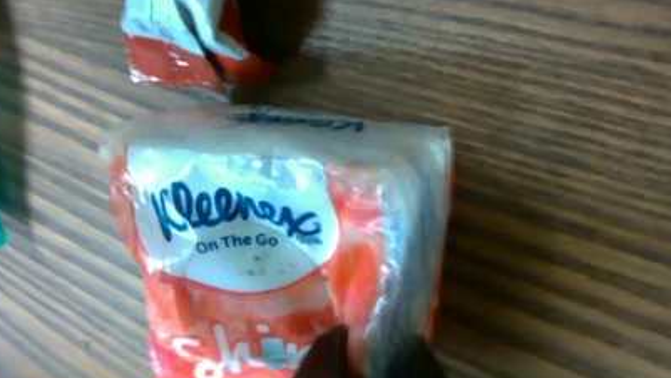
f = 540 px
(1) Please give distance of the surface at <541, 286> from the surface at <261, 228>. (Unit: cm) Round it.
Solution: I get 5cm.
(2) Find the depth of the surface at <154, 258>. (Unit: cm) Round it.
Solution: Roughly 9cm.
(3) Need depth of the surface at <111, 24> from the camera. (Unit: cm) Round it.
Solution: I'd estimate 12cm.
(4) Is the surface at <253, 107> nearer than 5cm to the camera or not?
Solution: No
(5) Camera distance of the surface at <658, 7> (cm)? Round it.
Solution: That's 6cm.
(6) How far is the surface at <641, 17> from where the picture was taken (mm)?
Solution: 66mm or so.
